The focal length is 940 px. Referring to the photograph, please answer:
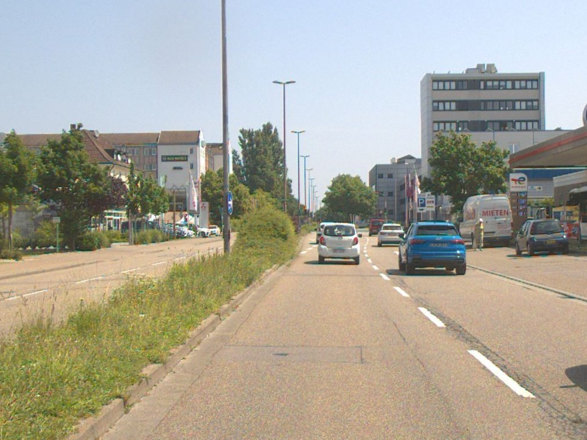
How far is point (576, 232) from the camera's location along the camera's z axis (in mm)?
45483

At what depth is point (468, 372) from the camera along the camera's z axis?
9989mm

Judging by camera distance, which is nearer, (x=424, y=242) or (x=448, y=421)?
(x=448, y=421)

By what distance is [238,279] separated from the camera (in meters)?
20.5

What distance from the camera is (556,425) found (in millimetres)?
7368

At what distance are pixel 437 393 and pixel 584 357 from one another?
10.3 ft

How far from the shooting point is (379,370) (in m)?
10.1

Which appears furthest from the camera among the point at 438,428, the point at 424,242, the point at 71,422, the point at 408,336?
the point at 424,242

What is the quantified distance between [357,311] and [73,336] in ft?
23.6

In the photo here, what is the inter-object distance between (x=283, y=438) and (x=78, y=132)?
5138 centimetres

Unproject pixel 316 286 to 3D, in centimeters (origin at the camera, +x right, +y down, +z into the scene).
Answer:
(59, 161, 2386)

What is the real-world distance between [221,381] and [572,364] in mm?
4032

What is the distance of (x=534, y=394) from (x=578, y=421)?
1097 millimetres

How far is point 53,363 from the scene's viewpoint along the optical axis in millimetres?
7851

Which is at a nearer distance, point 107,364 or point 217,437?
point 217,437

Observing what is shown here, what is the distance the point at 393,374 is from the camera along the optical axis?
32.2 feet

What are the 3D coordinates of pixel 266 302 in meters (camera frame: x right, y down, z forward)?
(-0.54, 1.56, 18.82)

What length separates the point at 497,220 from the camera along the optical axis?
50.6 metres

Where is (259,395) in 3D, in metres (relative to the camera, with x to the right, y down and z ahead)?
(-0.30, 1.54, 8.67)

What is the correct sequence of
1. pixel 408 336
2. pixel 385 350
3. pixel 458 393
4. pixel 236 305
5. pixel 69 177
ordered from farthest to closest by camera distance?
1. pixel 69 177
2. pixel 236 305
3. pixel 408 336
4. pixel 385 350
5. pixel 458 393

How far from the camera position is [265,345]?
1221cm

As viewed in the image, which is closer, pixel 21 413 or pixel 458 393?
pixel 21 413

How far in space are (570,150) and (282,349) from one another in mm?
44383
